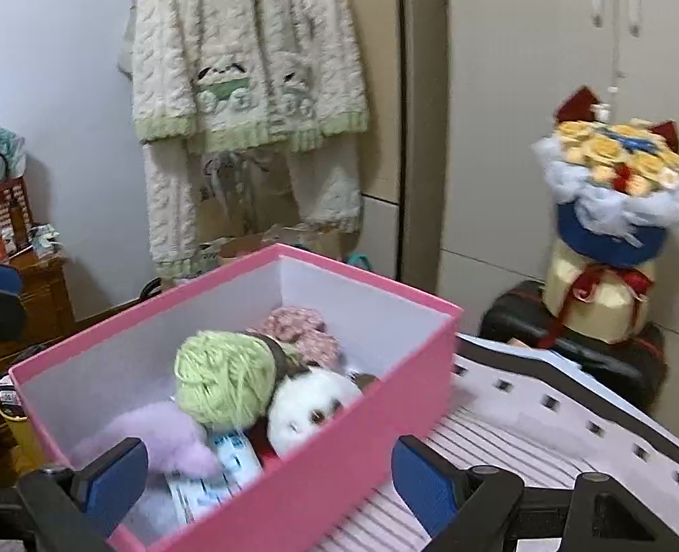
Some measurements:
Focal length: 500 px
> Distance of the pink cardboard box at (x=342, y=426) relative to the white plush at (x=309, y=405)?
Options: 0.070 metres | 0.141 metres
0.070 metres
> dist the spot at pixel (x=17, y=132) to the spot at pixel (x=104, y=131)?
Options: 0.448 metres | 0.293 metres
0.293 metres
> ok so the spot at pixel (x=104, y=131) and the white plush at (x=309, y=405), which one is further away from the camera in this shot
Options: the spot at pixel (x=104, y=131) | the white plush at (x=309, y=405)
the spot at pixel (x=104, y=131)
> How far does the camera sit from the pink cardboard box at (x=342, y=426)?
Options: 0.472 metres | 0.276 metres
0.276 metres
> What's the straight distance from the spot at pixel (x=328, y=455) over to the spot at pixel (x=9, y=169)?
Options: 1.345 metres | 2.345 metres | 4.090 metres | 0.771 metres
1.345 metres
